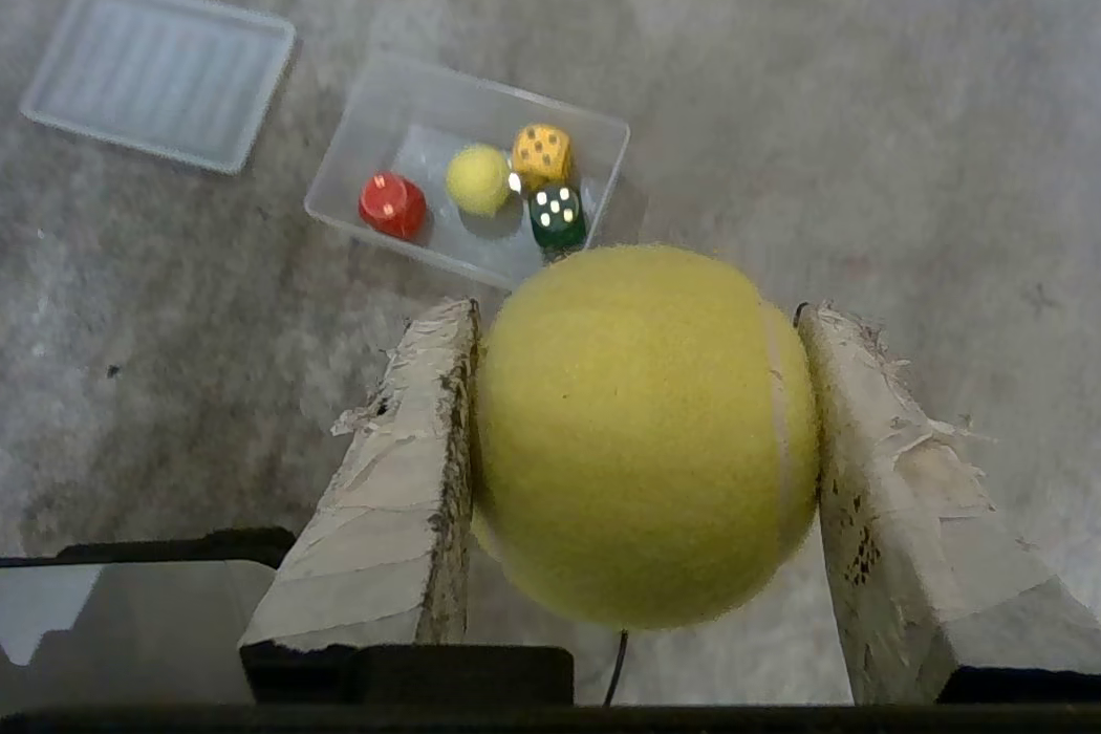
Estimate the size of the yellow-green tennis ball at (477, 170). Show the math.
Real size ≈ 6.6 cm
Endpoints: (477, 145), (477, 214)
Apparent size = 214 - 145 = 69 px
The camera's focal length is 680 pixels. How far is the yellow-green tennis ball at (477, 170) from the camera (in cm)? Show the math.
Depth = focal length * real size / apparent size = 680 * 6.6 / 69 = 65.0 cm
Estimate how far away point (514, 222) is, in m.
0.697
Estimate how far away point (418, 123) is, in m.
0.728
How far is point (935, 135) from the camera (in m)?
0.681
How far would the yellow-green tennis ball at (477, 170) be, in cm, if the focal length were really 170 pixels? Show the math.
Depth = focal length * real size / apparent size = 170 * 6.6 / 69 = 16.3 cm
